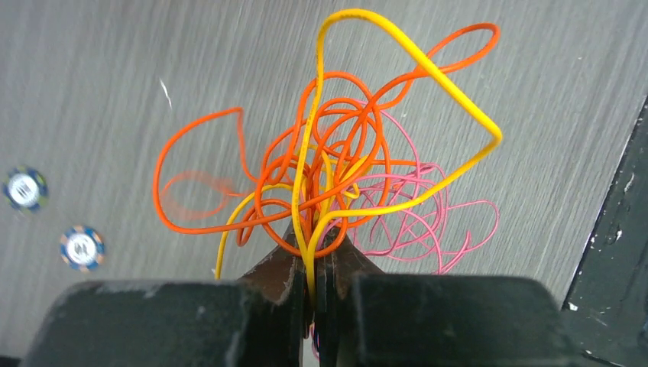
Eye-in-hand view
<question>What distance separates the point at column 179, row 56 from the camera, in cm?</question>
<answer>28.0cm</answer>
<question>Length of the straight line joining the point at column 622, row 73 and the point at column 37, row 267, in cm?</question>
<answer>52.5cm</answer>
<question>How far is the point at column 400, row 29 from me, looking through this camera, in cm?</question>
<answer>26.7cm</answer>
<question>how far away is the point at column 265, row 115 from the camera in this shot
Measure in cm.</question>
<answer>27.8cm</answer>
